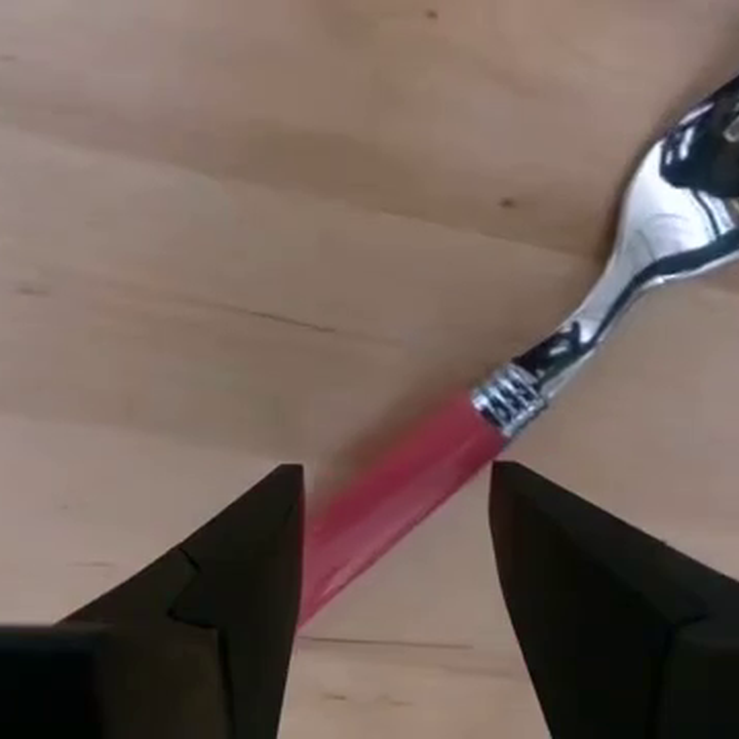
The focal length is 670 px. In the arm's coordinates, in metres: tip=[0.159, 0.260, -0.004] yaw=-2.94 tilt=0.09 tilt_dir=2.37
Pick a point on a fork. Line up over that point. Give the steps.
Fork: at (719, 196)
Where the gripper would land: (400, 468)
Offset right in the image ≈ 0.047 m
Offset up in the image ≈ 0.045 m
Image right, in the arm's axes = (cos(yaw), sin(yaw)) = (cos(-2.94), sin(-2.94)) = (-0.980, -0.200)
Image up, in the arm's axes = (-sin(yaw), cos(yaw)) = (0.200, -0.980)
Move = offset right × image right + offset up × image up = 0.047 × (-0.980, -0.200) + 0.045 × (0.200, -0.980) = (-0.037, -0.053) m
Target = tip + move = (0.159, 0.260) + (-0.037, -0.053) = (0.122, 0.207) m
Length of the move = √((-0.037)² + (-0.053)²) = 0.065 m
Lined up already (within 0.02 m)? 0.065 ≥ 0.02, so no
